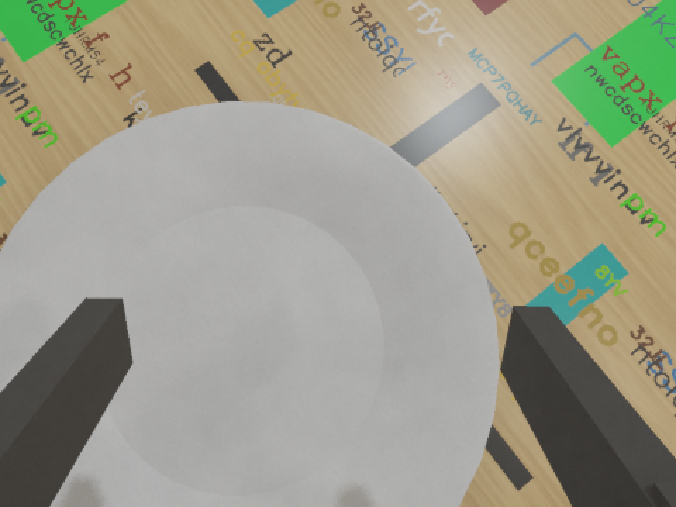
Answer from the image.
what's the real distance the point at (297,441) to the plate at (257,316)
about 5.9 centimetres
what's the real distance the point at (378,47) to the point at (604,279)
about 16.6 centimetres
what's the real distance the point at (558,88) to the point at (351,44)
about 11.3 centimetres
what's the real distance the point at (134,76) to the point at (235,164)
about 7.7 centimetres
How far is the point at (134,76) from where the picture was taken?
about 25.5 centimetres
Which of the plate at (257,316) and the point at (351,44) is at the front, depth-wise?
the plate at (257,316)
